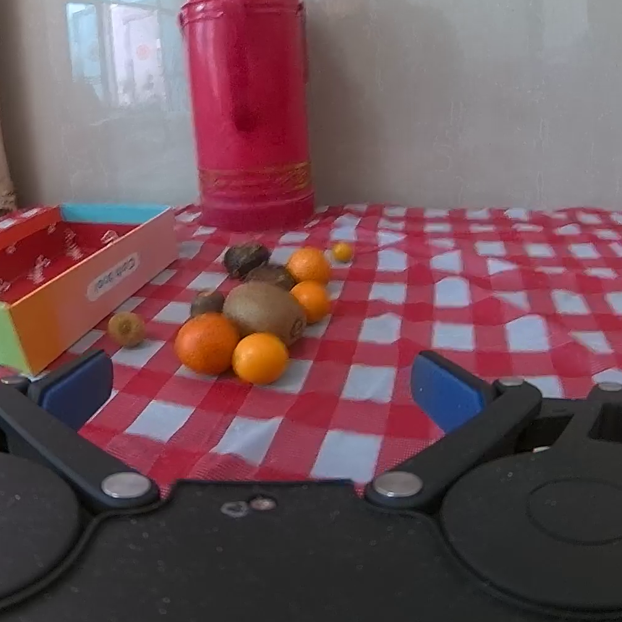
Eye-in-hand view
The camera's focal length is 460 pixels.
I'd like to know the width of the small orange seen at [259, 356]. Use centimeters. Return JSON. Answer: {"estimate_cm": 3.3}
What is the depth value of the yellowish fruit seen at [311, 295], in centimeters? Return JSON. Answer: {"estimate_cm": 33.7}
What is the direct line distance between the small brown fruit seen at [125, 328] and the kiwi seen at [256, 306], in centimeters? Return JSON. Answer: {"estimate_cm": 10.2}
